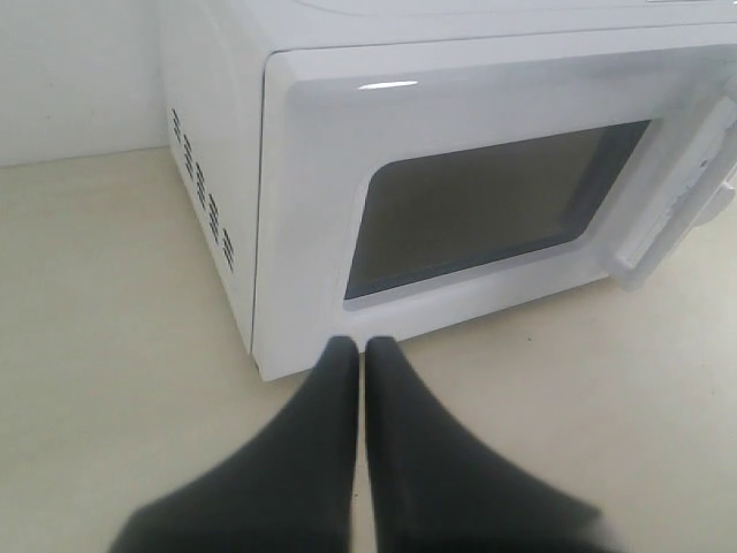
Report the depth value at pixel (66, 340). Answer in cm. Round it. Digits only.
45
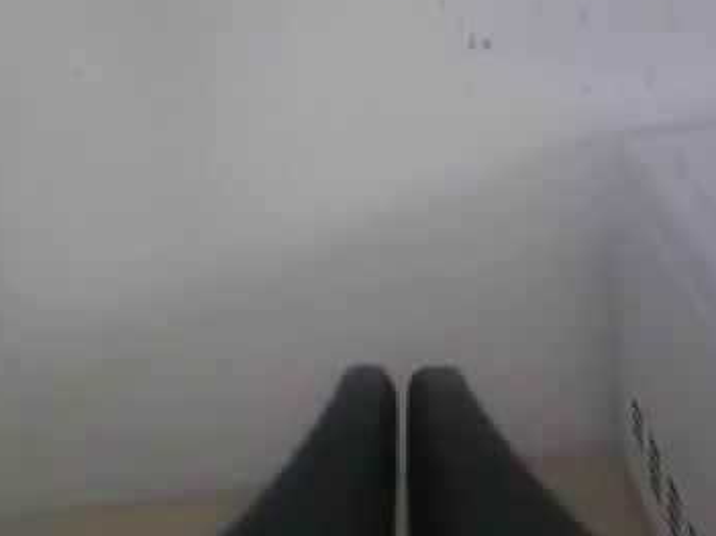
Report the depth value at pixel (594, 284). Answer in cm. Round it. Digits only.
68
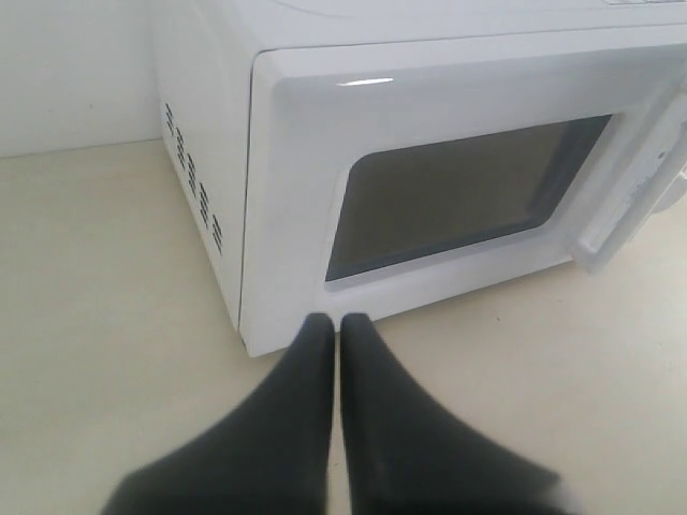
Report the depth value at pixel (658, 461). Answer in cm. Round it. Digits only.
43
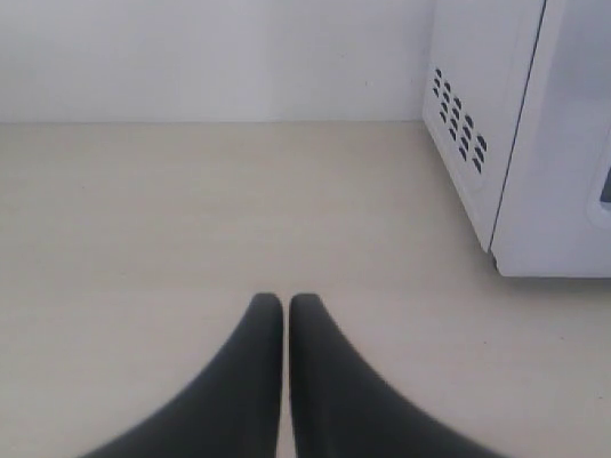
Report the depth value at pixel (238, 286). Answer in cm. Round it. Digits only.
45
